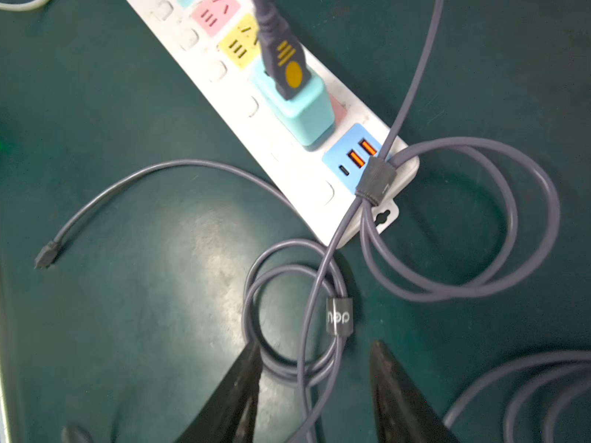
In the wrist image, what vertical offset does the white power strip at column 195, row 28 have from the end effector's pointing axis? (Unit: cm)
12.7cm up
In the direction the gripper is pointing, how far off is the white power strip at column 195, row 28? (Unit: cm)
~19.1cm
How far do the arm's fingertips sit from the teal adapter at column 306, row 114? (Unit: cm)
~10.8cm
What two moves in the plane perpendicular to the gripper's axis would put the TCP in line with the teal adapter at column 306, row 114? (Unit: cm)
0.4cm to the left, then 7.4cm up
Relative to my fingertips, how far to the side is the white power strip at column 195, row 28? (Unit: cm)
10.1cm to the left
